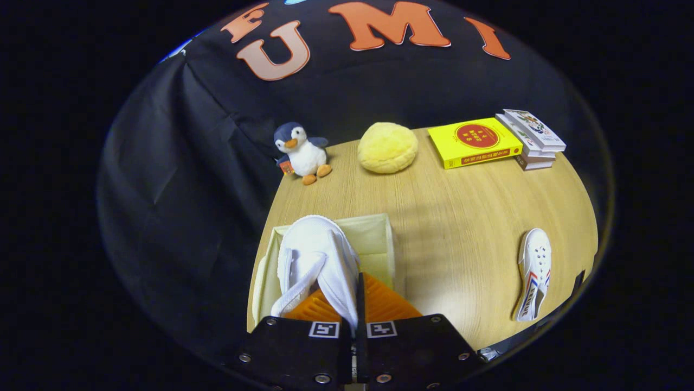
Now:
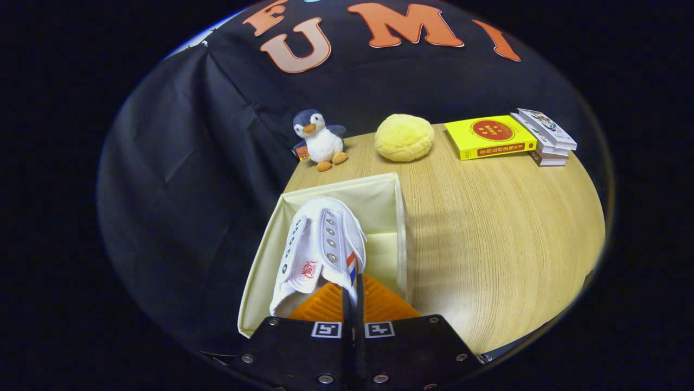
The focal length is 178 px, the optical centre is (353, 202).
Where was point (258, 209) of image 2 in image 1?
[247, 223]
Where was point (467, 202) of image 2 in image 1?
[451, 214]
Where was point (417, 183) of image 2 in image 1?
[401, 196]
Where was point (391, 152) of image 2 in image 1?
[375, 166]
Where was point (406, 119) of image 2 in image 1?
[390, 130]
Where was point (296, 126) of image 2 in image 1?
[277, 141]
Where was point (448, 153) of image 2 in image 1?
[432, 161]
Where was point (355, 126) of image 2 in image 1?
[337, 133]
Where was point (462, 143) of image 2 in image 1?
[445, 152]
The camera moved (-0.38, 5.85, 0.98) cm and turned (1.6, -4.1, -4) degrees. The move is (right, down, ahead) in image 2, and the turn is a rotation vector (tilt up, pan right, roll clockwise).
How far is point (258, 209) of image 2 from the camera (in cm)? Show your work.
Match in image 1: (247, 223)
Lens distortion: too large to triangulate
Estimated depth ~ 89.5 cm
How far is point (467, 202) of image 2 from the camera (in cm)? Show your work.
Match in image 1: (451, 214)
Lens distortion: too large to triangulate
Estimated depth ~ 33.2 cm
